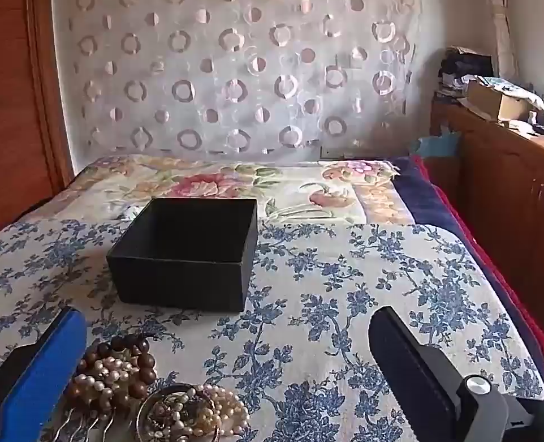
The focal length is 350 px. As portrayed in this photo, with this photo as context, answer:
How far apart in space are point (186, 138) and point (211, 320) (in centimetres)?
205.5

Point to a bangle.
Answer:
[173, 427]

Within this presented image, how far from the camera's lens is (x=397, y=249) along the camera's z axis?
0.41 metres

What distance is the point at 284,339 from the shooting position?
0.29m

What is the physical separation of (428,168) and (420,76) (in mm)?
693

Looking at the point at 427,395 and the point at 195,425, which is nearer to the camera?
the point at 427,395

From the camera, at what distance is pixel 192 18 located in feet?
6.03

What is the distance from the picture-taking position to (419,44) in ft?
6.18

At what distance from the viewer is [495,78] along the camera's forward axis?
1515 millimetres

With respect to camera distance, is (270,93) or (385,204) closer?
(385,204)

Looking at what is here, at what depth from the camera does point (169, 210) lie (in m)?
0.41

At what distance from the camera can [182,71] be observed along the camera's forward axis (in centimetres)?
199.2

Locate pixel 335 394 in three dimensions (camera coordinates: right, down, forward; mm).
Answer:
(50, 129, 236)

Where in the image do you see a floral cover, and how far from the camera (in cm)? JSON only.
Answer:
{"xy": [229, 183], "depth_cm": 133.9}

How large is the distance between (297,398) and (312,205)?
97.4 centimetres

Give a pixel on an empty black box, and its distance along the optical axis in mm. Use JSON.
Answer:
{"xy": [187, 251], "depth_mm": 410}

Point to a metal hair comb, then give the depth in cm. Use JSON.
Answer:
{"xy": [82, 441], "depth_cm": 18.5}

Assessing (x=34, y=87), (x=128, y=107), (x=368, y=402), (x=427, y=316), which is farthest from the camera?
(x=128, y=107)

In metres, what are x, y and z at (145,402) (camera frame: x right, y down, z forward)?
(-0.085, 0.128, 0.208)

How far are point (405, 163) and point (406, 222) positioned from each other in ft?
1.64

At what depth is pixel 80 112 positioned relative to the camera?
207.9 cm
